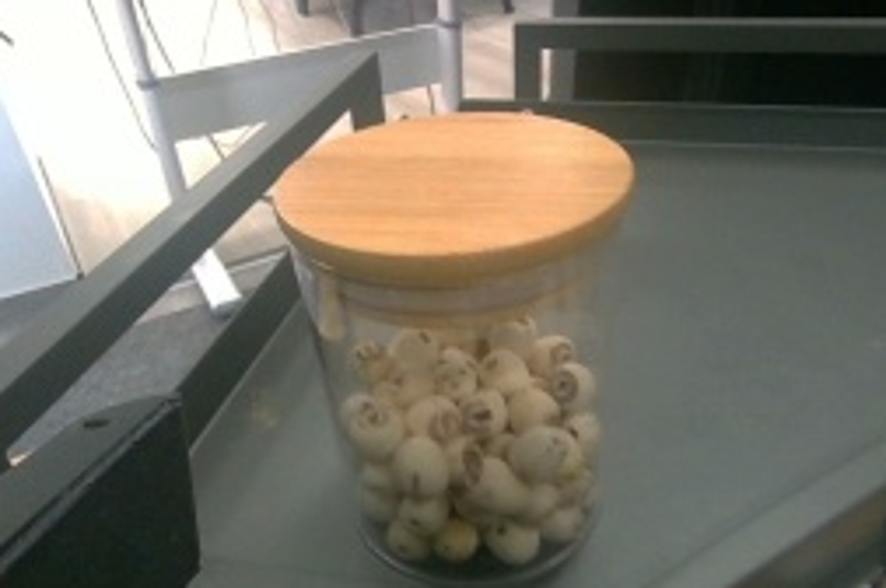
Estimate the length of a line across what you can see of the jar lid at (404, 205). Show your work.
Real span ≈ 6.3 cm
Edges: (276, 218), (632, 182)
Span in the image = √((632 − 276)² + (218 − 182)²) = 358 px
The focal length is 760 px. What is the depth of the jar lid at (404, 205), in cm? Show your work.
Distance = focal length × real span / span in the image = 760 × 6.3 / 358 = 13.4 cm
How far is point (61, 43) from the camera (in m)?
3.099
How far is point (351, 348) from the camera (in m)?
0.139
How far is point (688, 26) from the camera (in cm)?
33.9
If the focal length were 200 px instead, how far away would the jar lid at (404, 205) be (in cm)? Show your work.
Distance = focal length × real span / span in the image = 200 × 6.3 / 358 = 3.5 cm
